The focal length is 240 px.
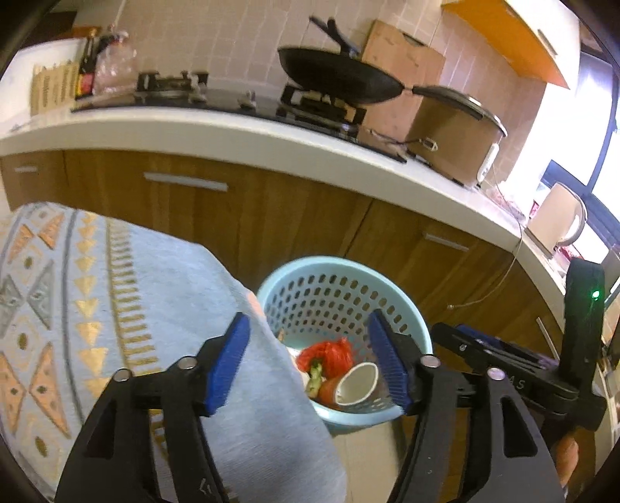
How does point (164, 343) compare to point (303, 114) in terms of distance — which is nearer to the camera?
point (164, 343)

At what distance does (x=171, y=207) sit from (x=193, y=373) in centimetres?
36.1

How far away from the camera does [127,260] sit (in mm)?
195

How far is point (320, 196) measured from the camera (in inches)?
14.22

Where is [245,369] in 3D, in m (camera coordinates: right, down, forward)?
(-0.053, 0.093, 0.173)

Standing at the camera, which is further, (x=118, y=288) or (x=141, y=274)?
(x=141, y=274)

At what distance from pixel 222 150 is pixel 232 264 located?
22.7 cm

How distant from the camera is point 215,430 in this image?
0.128 metres

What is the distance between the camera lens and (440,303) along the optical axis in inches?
23.53

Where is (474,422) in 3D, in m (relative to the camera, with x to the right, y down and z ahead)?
(0.060, 0.061, 0.055)

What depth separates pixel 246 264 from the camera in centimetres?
44.6

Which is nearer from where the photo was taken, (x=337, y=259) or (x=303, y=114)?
(x=337, y=259)

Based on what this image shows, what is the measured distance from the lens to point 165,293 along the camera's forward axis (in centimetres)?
19.2

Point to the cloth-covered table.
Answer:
(77, 293)

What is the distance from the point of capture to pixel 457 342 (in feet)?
0.490

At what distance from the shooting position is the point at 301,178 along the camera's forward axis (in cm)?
33.7

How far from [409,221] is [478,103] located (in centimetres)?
40.4

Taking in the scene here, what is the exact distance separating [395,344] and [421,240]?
40.2cm
